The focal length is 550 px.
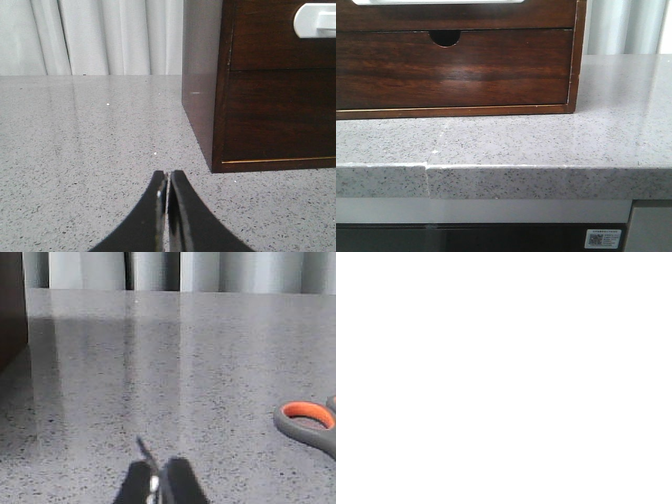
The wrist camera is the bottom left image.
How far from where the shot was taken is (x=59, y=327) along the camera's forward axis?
0.59 m

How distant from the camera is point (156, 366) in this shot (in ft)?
1.61

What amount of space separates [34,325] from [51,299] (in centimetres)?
11.4

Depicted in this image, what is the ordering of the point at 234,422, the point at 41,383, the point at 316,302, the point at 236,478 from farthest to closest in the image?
the point at 316,302 → the point at 41,383 → the point at 234,422 → the point at 236,478

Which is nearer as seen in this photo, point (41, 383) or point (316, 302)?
point (41, 383)

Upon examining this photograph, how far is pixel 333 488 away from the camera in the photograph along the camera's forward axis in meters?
0.31

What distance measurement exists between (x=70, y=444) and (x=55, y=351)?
0.612ft

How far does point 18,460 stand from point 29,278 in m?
0.50

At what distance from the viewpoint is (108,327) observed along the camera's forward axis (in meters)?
0.60

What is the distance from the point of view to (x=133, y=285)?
30.13 inches

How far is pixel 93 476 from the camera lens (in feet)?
1.06

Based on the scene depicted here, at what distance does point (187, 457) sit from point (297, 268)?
485mm

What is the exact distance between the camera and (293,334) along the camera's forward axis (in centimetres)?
57.9

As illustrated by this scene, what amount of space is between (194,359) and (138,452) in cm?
17.4

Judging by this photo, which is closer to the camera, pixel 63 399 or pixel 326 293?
pixel 63 399

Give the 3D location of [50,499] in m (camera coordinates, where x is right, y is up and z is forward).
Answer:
(-0.064, -0.066, 0.303)

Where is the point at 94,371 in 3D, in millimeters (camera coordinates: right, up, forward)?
(-64, 6, 476)

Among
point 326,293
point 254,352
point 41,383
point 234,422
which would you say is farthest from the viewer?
point 326,293

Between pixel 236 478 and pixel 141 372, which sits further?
pixel 141 372

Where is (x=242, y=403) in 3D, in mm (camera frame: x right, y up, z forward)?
(56, -19, 418)

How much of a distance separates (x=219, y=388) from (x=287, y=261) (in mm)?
357

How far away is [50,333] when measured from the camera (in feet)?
1.90

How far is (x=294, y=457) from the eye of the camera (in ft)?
1.13
